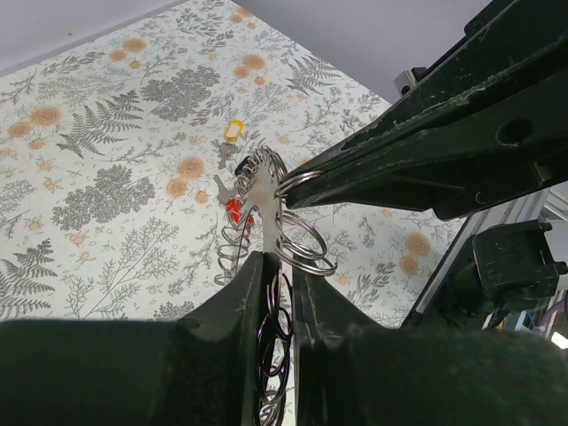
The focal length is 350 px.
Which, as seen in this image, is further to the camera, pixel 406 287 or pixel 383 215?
pixel 383 215

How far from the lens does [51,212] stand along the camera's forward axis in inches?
17.50

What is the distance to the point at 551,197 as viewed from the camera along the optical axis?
0.608 metres

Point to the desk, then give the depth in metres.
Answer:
(115, 231), 0.446 metres

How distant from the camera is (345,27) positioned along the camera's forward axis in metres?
0.681

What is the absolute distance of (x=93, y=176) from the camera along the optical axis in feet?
1.581

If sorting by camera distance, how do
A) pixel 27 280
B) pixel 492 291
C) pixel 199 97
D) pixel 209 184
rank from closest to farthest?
pixel 492 291 < pixel 27 280 < pixel 209 184 < pixel 199 97

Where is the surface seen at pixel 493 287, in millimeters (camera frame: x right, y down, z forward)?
(221, 75, 366)

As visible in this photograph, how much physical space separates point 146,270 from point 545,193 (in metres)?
0.667

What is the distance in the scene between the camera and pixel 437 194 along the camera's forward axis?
0.163 meters

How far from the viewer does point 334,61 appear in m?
0.744

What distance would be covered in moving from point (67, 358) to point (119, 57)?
0.710m

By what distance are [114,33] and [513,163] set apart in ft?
2.400

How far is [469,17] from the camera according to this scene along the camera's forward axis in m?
0.543

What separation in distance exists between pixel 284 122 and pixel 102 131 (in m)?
0.288

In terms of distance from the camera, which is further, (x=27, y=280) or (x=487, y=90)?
(x=27, y=280)

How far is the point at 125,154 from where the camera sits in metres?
0.508

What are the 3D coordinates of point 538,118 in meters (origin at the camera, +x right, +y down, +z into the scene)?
(0.078, -0.031, 0.105)
